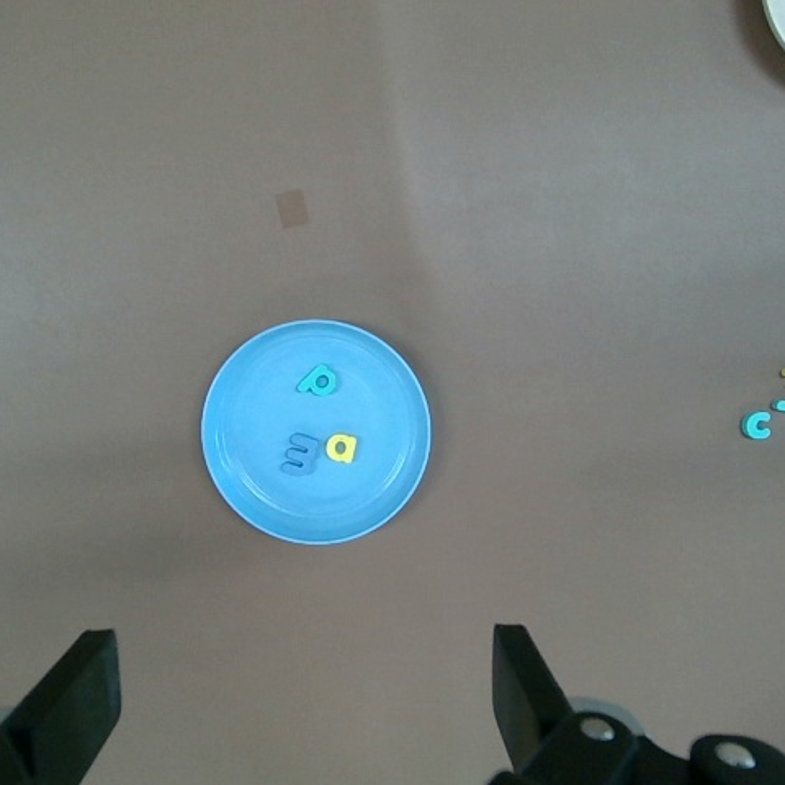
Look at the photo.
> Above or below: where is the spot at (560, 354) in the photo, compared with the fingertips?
Above.
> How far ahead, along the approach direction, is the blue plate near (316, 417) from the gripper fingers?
About 40.1 cm.
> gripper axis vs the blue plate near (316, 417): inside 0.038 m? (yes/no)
Yes.
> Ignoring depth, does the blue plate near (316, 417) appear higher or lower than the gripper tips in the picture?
Higher.
